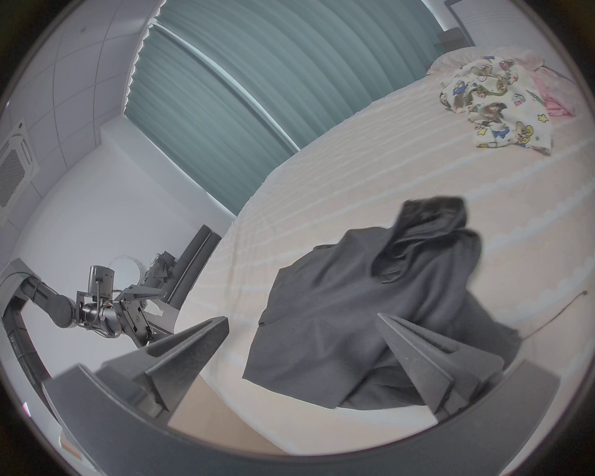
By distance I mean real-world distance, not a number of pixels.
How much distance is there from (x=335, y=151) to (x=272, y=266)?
0.54m

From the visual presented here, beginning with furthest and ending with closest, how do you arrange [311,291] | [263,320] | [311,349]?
1. [263,320]
2. [311,291]
3. [311,349]

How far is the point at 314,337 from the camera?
0.16 meters

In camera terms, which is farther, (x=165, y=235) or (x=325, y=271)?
(x=165, y=235)

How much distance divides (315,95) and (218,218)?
82.12 inches

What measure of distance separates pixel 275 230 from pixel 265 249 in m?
0.07

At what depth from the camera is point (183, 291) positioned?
168.1cm

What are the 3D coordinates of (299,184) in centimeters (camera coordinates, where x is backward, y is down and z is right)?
(-62.4, -21.8, 1.1)

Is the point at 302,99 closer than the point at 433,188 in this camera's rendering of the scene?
No

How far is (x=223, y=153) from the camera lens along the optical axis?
1.73m

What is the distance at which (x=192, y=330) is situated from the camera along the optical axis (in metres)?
0.07

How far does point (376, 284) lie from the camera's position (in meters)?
0.14

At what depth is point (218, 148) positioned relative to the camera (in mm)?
1677

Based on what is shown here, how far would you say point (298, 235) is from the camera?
0.38 m

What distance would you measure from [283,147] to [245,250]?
1413mm

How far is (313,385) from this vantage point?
0.12m

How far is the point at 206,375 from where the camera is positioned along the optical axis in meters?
0.26

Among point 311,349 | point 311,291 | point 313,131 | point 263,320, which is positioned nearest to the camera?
point 311,349

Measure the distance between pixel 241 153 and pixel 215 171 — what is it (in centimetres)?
54.0

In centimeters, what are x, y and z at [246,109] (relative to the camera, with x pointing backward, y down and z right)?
(-128.0, -127.5, -50.0)

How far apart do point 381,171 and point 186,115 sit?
89.05 inches

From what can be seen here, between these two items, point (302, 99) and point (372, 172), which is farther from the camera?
point (302, 99)

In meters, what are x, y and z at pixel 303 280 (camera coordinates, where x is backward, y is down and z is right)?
(-0.227, 0.060, 0.009)
